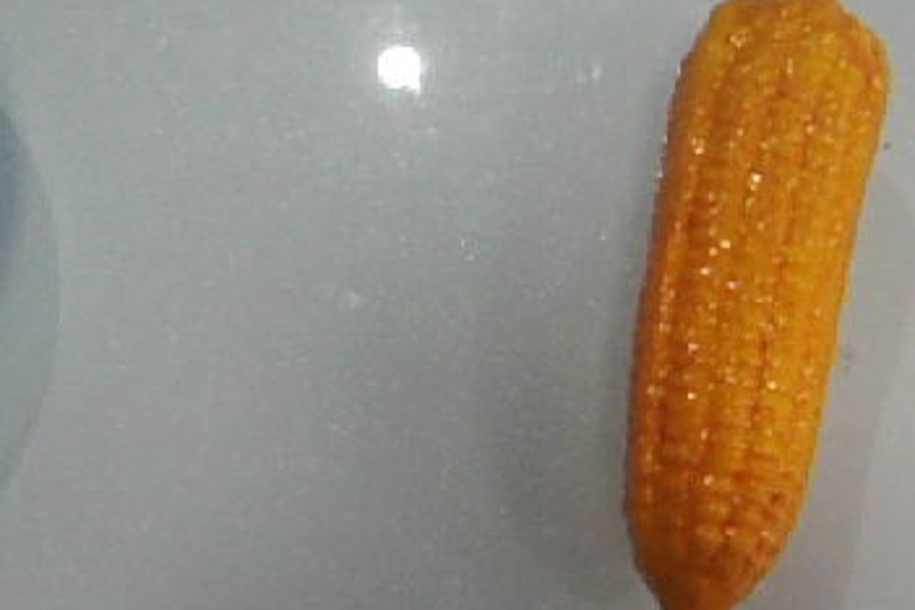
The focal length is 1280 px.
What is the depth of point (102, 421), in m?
0.299
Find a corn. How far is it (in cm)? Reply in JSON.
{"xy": [778, 100], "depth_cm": 26.1}
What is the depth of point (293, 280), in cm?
30.6
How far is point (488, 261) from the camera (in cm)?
30.5
